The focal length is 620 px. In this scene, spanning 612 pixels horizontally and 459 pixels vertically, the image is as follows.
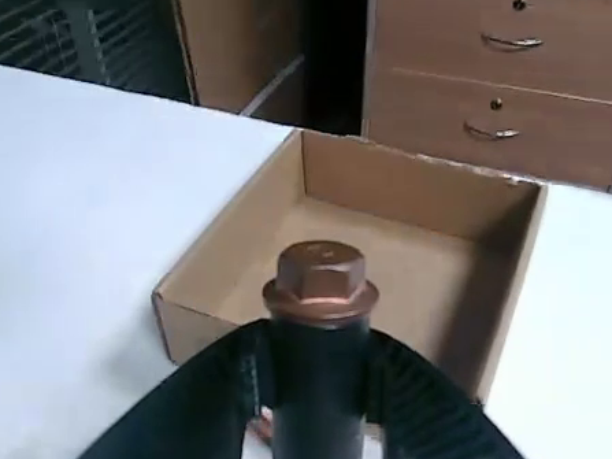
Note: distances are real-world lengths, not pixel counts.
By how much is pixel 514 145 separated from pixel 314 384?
1142 millimetres

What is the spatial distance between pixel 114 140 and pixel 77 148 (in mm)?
26

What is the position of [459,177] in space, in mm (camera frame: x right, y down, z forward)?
(88, -30, 349)

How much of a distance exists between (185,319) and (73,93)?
0.329m

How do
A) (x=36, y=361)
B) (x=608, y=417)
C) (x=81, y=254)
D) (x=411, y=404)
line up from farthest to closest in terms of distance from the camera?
(x=81, y=254), (x=36, y=361), (x=608, y=417), (x=411, y=404)

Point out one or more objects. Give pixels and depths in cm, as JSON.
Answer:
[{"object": "sleeve", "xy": [318, 395], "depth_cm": 12.4}, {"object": "cardboard box", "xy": [197, 329], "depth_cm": 27.2}]

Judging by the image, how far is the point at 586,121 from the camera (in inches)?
43.08

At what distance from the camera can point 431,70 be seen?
1.130m

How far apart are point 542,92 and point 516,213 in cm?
83.6

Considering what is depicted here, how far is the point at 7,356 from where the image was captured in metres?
0.320

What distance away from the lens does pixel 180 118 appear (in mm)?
495

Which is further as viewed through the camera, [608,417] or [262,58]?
[262,58]

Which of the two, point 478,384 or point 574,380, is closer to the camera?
point 478,384

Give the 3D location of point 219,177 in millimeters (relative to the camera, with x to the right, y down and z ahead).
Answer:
(-60, -36, 434)

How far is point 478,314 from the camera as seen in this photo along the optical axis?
327 mm

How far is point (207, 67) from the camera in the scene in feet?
3.596

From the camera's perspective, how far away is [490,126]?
1.165m

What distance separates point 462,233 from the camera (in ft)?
1.218
